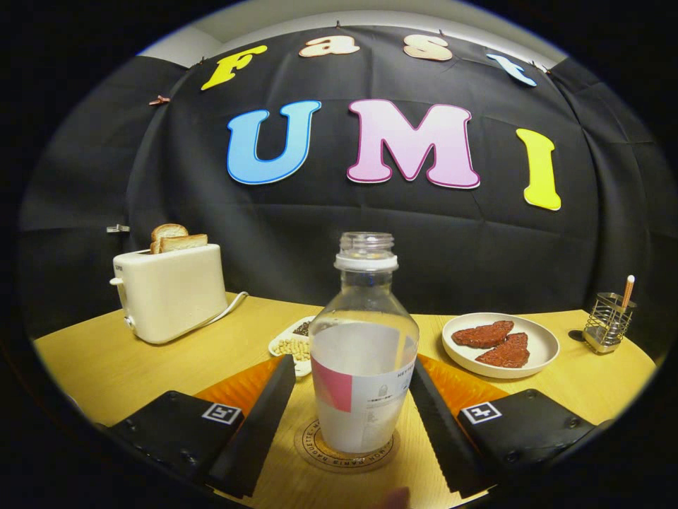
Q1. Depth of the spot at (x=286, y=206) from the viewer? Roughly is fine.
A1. About 59 cm

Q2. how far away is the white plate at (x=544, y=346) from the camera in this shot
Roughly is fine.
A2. About 22 cm

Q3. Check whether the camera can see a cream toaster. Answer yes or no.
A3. Yes

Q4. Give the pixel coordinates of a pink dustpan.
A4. Not in the image

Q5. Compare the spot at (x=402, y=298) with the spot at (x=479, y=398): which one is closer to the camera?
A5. The spot at (x=479, y=398)

